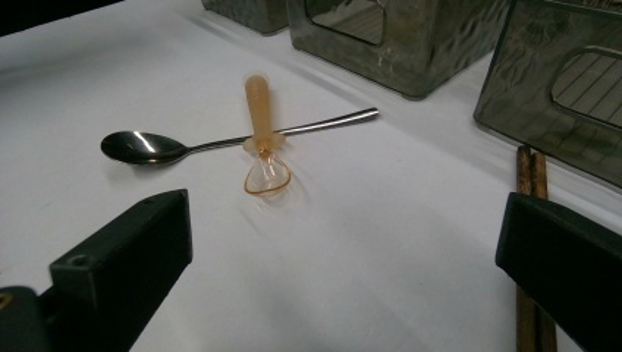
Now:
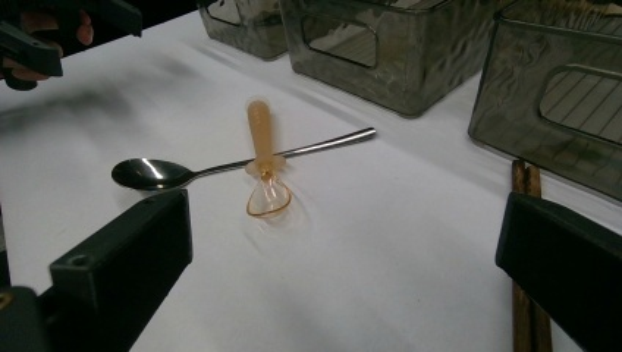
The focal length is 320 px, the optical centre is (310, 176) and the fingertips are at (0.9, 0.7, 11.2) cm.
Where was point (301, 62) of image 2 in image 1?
[302, 38]
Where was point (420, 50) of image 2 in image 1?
[429, 29]
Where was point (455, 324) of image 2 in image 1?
[457, 309]
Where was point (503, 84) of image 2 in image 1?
[514, 66]
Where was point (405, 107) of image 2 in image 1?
[409, 89]
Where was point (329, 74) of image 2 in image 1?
[331, 51]
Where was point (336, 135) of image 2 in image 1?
[338, 115]
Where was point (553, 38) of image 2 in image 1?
[573, 17]
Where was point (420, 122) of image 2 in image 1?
[424, 104]
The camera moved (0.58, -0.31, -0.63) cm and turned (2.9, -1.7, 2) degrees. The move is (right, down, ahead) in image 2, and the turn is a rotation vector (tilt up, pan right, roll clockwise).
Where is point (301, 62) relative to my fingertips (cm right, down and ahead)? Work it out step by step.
Match in image 1: (302, 38)
Lens distortion: small
With the camera's turn undone = (302, 38) rotated by (-2.9, 1.7, -2) degrees = (307, 57)
Parallax in x = 307 - 301 = 6 px, too small to triangulate
Depth by eye ≈ 30.0 cm
Right of the camera = (x - centre x) * depth / focal length = (301 - 310) * 30.0 / 320 = -0.8 cm
Down from the camera = (y - centre y) * depth / focal length = (62 - 176) * 30.0 / 320 = -10.7 cm
From the fingertips = (right, down, depth) - fingertips = (-0.8, -10.7, 30.0) - (0.9, 0.7, 11.2) = (-1.7, -11.4, 18.8) cm
Between the fingers? no
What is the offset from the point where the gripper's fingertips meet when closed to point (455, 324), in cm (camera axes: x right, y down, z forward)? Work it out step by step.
Match in image 1: (457, 309)
Lens distortion: small
With the camera's turn undone = (457, 309) rotated by (-2.9, 1.7, -2) degrees = (477, 325)
Parallax in x = 477 - 455 = 22 px
Pixels from centre = 477 - 310 = 167 px
Depth = (focal length * move right - pixels from centre * move ahead) / parallax = (320 * 0.58 - 167 * (-0.63)) / 22 = (185.6 - (-105.21)) / 22 = 290.81 / 22 = 13.2 cm
Right of the camera = (x - centre x) * depth / focal length = (455 - 310) * 13.2 / 320 = 6.0 cm
Down from the camera = (y - centre y) * depth / focal length = (324 - 176) * 13.2 / 320 = 6.1 cm
From the fingertips = (right, down, depth) - fingertips = (6.0, 6.1, 13.2) - (0.9, 0.7, 11.2) = (5.1, 5.4, 2.0) cm
Between the fingers? no
